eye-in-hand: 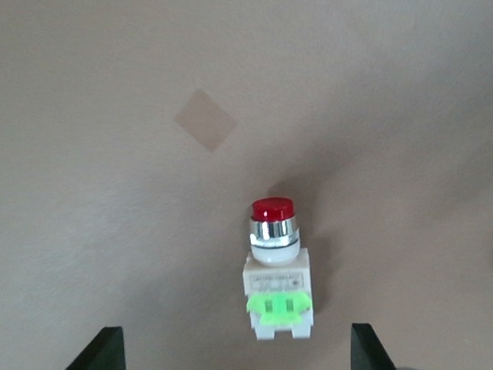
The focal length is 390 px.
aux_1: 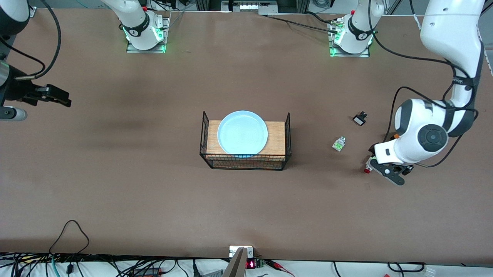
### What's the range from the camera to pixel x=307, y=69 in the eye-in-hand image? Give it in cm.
Approx. 20.6 centimetres.

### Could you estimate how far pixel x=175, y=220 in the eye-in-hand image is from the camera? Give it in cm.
Approx. 23.4 centimetres.

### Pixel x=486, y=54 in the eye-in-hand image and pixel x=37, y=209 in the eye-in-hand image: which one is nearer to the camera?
Pixel x=486, y=54 in the eye-in-hand image.

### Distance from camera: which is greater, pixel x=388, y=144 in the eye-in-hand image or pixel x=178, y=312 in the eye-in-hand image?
Pixel x=178, y=312 in the eye-in-hand image.

